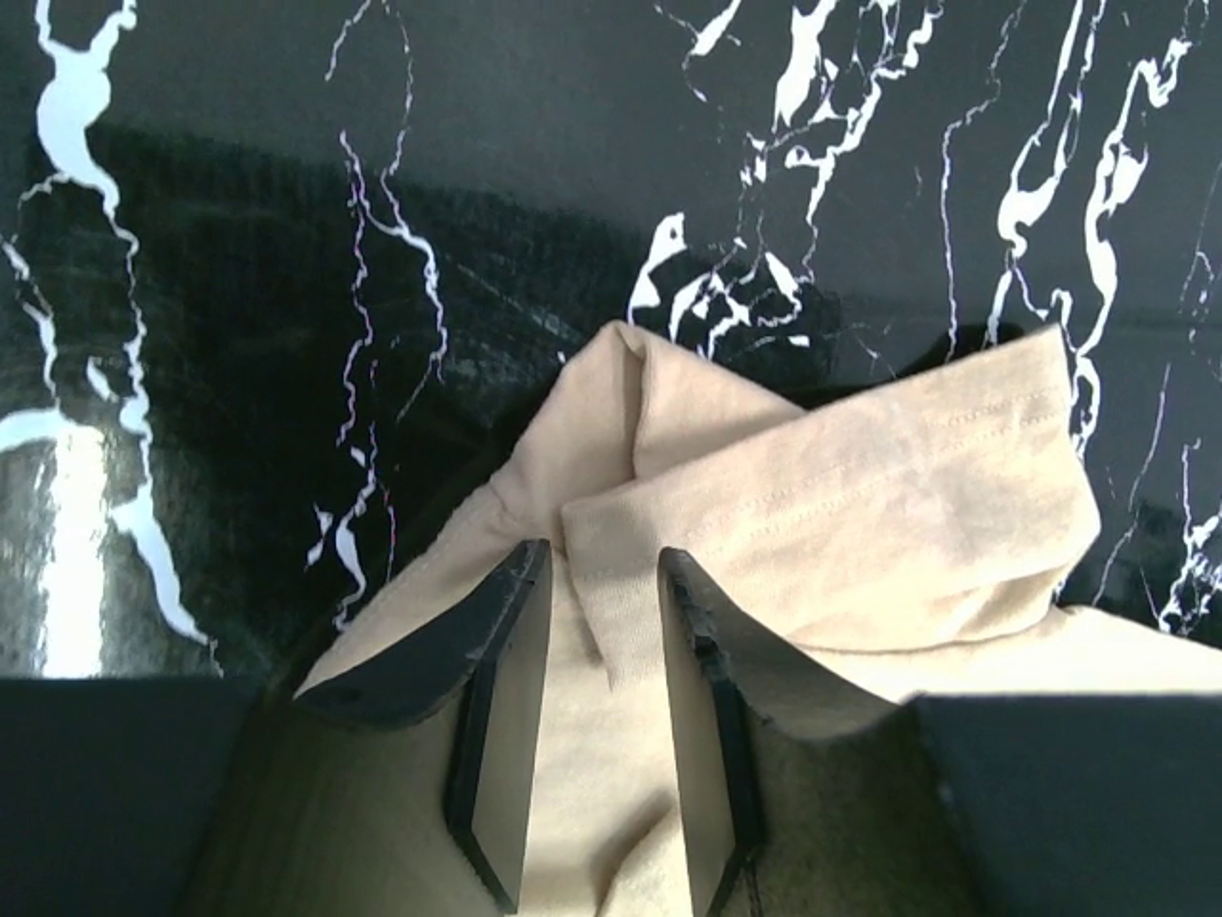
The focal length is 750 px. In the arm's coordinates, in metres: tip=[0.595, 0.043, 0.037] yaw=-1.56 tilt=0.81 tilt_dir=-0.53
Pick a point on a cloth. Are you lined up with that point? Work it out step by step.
Cloth: at (902, 526)
Going straight down, the gripper lands at: (598, 558)
Offset right in the image ≈ 0.080 m
Offset up in the image ≈ -0.002 m
Image right, in the arm's axes = (cos(yaw), sin(yaw)) = (cos(-1.56), sin(-1.56)) = (0.011, -1.000)
Image up, in the arm's axes = (-sin(yaw), cos(yaw)) = (1.000, 0.011)
Move = offset right · image right + offset up · image up = 0.080 · (0.011, -1.000) + (-0.002) · (1.000, 0.011) = (-0.001, -0.080) m
Goal = tip + move = (0.595, 0.043) + (-0.001, -0.080) = (0.594, -0.037) m
Length of the move = √((-0.001)² + (-0.080)²) = 0.080 m
Lined up (within 0.02 m)? 0.080 ≥ 0.02, so no
